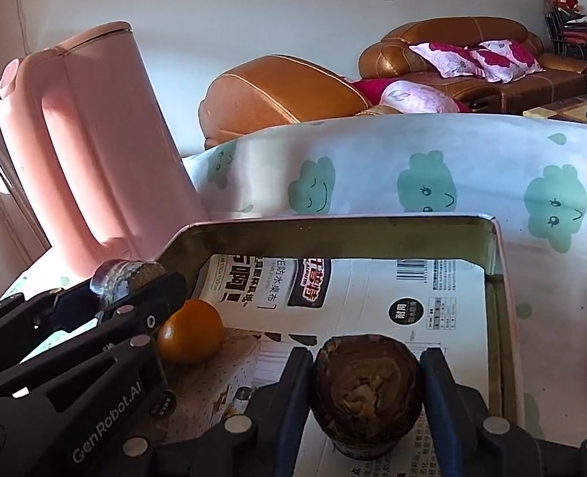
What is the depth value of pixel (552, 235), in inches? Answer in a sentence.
The camera is separated from pixel (552, 235) by 7.3 inches.
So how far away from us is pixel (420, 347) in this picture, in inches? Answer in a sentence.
Pixel (420, 347) lies at roughly 6.4 inches from the camera.
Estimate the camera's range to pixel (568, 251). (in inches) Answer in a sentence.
From the lens, pixel (568, 251) is about 6.9 inches away.
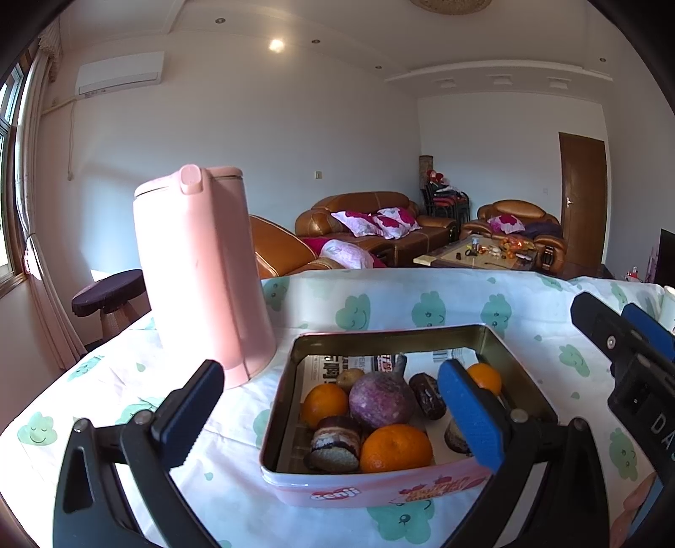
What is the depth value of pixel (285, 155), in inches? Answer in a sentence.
The camera is separated from pixel (285, 155) by 94.8 inches.
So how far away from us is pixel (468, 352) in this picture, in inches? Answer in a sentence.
Pixel (468, 352) lies at roughly 9.9 inches from the camera.
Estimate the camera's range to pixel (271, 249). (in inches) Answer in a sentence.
From the lens, pixel (271, 249) is about 45.0 inches away.
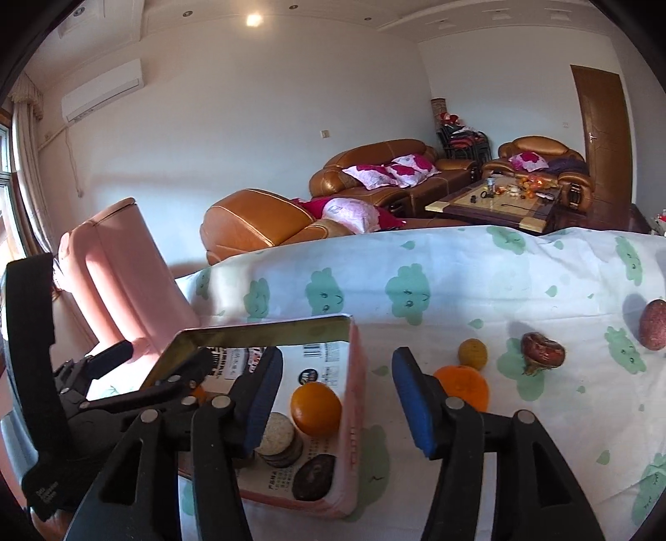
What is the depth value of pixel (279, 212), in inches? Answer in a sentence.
The camera is separated from pixel (279, 212) by 45.7 inches.
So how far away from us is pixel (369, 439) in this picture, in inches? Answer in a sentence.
Pixel (369, 439) lies at roughly 6.1 inches from the camera.
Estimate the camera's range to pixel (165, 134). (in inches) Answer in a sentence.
From the lens, pixel (165, 134) is about 60.9 inches away.
